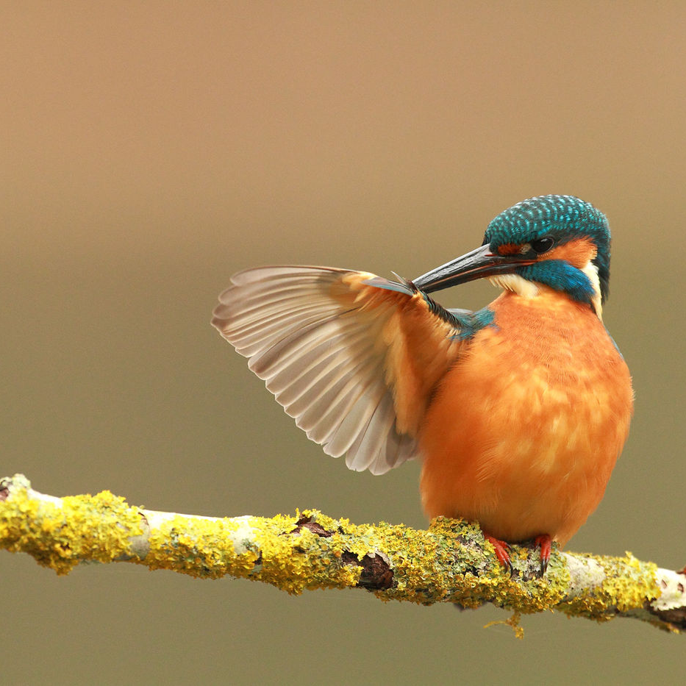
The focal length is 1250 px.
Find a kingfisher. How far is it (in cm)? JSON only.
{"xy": [456, 371], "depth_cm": 36.9}
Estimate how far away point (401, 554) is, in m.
0.341
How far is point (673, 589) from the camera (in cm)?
37.9
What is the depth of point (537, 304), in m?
0.383
